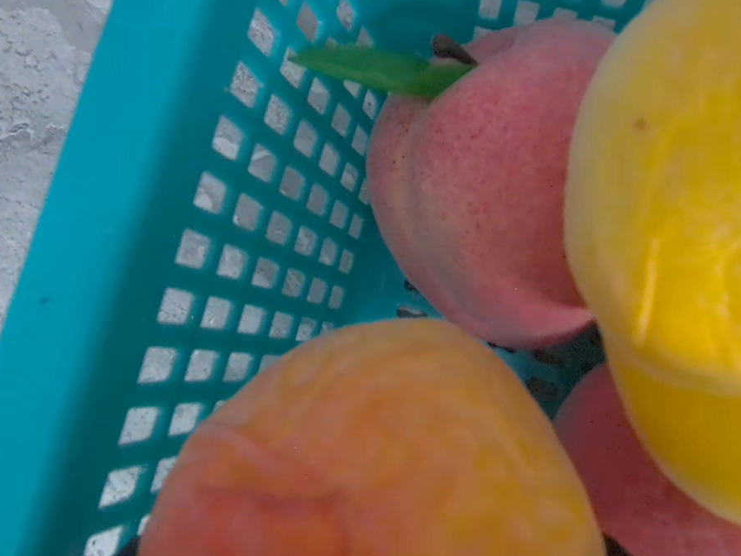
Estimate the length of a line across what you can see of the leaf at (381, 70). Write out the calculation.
Actual span ≈ 3.6 cm
Edge pixels: (294, 54), (452, 83)
Span in the image = √((452 - 294)² + (83 - 54)²) = 161 px
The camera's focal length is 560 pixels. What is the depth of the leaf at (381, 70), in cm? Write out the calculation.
Distance from the camera = focal length × actual span / span in the image = 560 × 3.6 / 161 = 12.5 cm
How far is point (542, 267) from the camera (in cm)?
11.5
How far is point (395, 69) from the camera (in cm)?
12.5
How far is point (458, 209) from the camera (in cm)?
11.9
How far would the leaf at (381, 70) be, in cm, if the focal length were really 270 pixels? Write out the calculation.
Distance from the camera = focal length × actual span / span in the image = 270 × 3.6 / 161 = 6.0 cm
